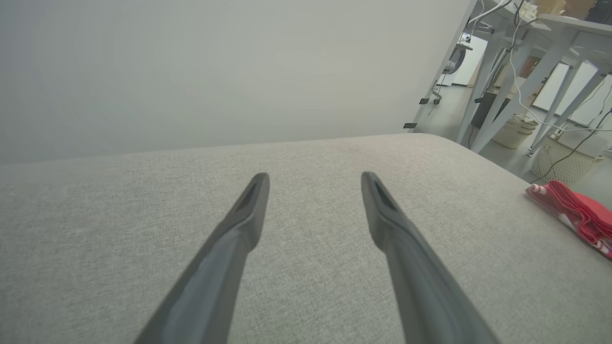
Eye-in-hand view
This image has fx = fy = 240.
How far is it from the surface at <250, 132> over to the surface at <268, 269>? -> I get 44.1 cm.
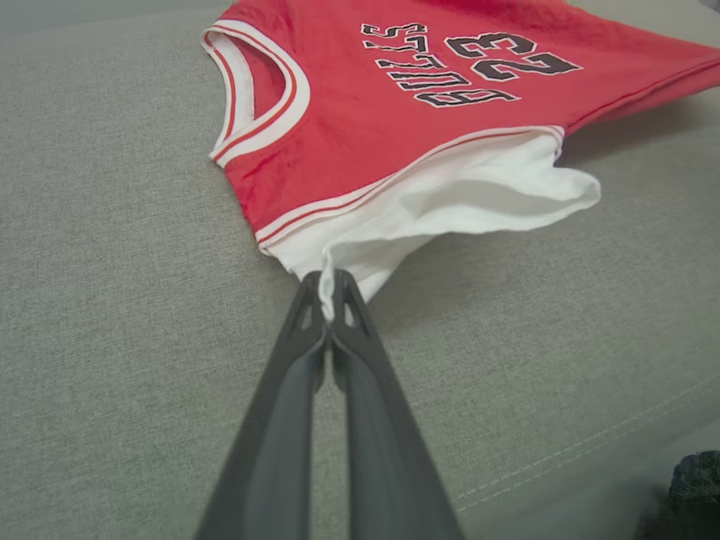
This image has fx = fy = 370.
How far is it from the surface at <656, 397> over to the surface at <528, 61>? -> I get 27.0 cm.
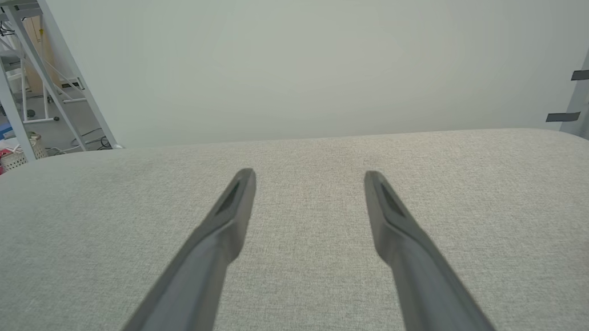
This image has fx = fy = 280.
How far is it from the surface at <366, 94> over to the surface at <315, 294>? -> I get 49.8 cm.
